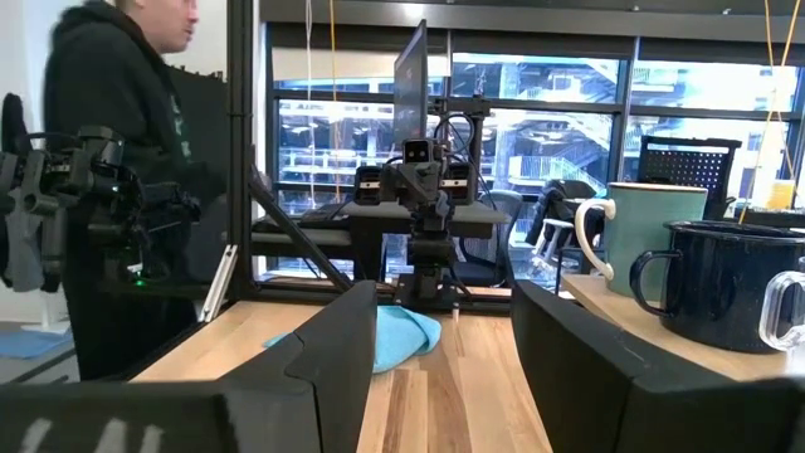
[request] Robot, how far are your fingertips from the handle at [594, 201]?
[reply] 393mm
[request] Estimate the left/right move needed to align the gripper with the black mug.
[reply] right: 227mm
[request] The black mug: still ahead of the fingertips after they advance 90mm in the direction they face?
[reply] yes
